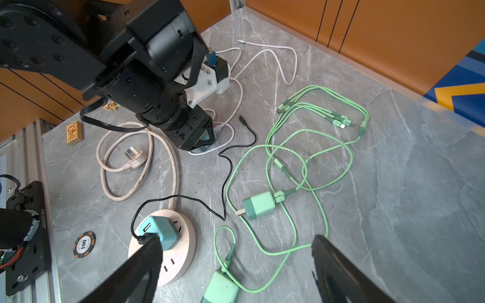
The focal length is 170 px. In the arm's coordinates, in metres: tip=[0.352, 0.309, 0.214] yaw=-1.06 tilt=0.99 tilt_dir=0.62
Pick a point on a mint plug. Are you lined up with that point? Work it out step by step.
Mint plug: at (258, 204)
Going straight down, the gripper lands at: (257, 249)
Gap right in the picture: about 0.007 m
Gap up in the picture: about 0.054 m
Picture right, in the arm's axes = (cos(yaw), sin(yaw)) = (cos(-1.06), sin(-1.06)) = (0.489, -0.872)
Picture up, in the arm's axes = (-sin(yaw), cos(yaw)) = (0.872, 0.489)
Move = gap right * picture right + gap up * picture up = 0.007 * (0.489, -0.872) + 0.054 * (0.872, 0.489) = (0.051, 0.020) m
New position = tip + move = (0.352, 0.309) + (0.051, 0.020) = (0.403, 0.329) m
Length of the move = sqrt(0.051^2 + 0.020^2) = 0.055 m
Lined up (within 0.02 m)? 0.055 >= 0.02, so no
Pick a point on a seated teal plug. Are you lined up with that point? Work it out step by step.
Seated teal plug: at (157, 231)
Going straight down, the gripper lands at: (257, 249)
Gap right in the picture: about -0.127 m
Gap up in the picture: about 0.016 m
Picture right, in the arm's axes = (cos(yaw), sin(yaw)) = (cos(-1.06), sin(-1.06)) = (0.489, -0.872)
Picture up, in the arm's axes = (-sin(yaw), cos(yaw)) = (0.872, 0.489)
Move = gap right * picture right + gap up * picture up = -0.127 * (0.489, -0.872) + 0.016 * (0.872, 0.489) = (-0.048, 0.119) m
New position = tip + move = (0.352, 0.309) + (-0.048, 0.119) = (0.304, 0.428) m
Length of the move = sqrt((-0.048)^2 + 0.119^2) = 0.128 m
Lined up (within 0.02 m)? 0.128 >= 0.02, so no
